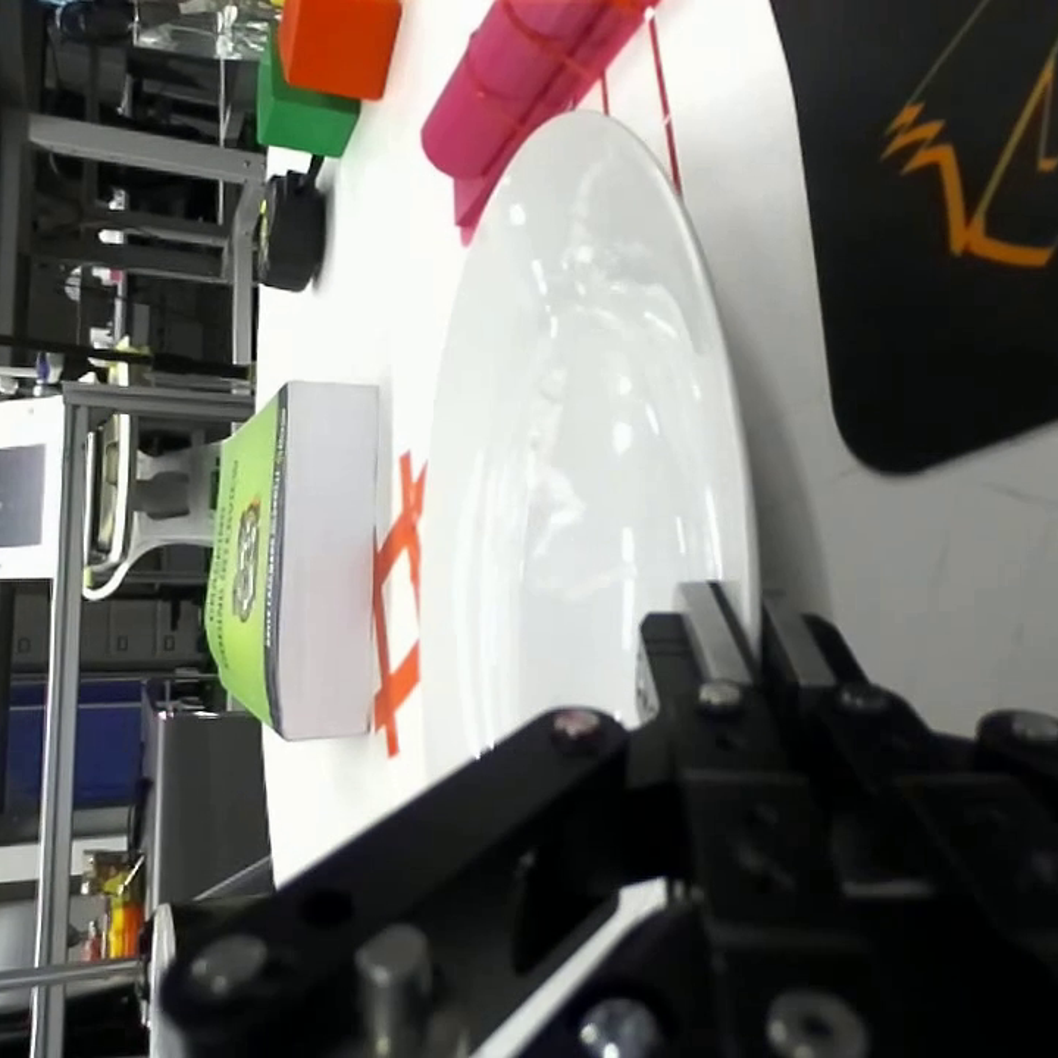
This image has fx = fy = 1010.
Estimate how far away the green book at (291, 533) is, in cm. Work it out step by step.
Physical size ~ 17.7 cm
Endpoints: (289, 738), (293, 382)
Size in pixels = sqrt((293 - 289)**2 + (738 - 382)**2) = 356 px
Depth = focal length * physical size / size in pixels = 1010 * 17.7 / 356 = 50.2 cm
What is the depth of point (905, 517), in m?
0.178
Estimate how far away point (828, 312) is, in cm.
19.7
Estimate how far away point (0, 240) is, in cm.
275.5
